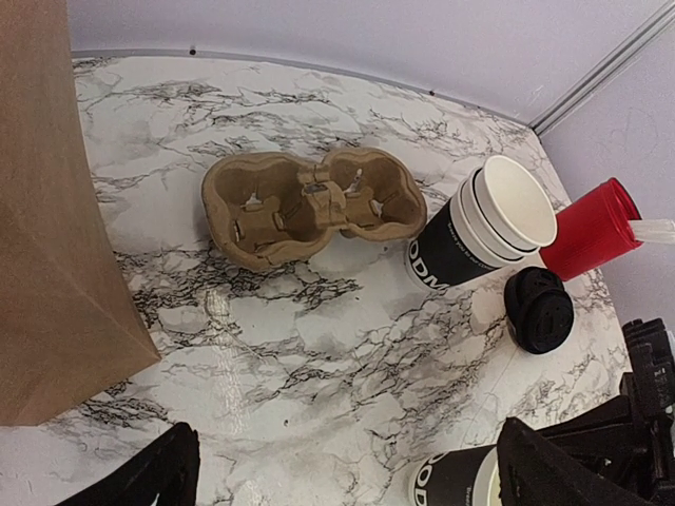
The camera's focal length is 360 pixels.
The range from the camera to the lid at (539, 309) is 37.4 cm.
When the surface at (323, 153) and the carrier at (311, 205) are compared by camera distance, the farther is the surface at (323, 153).
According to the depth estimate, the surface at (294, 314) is 30.0 cm from the camera.
